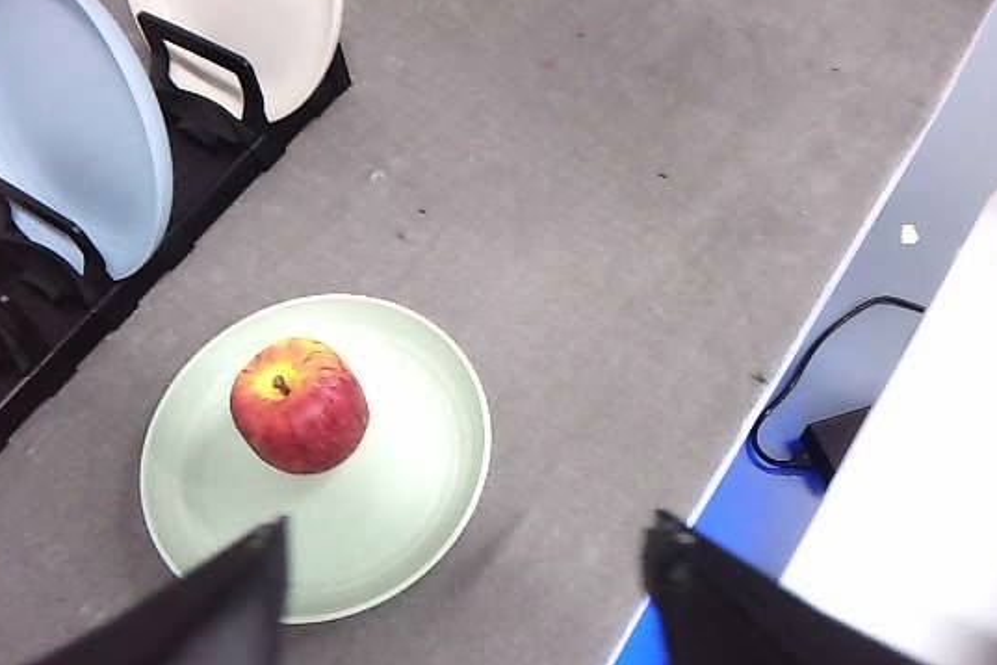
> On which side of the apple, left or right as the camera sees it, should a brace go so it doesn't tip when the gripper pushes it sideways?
Left
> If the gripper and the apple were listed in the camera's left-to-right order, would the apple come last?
No
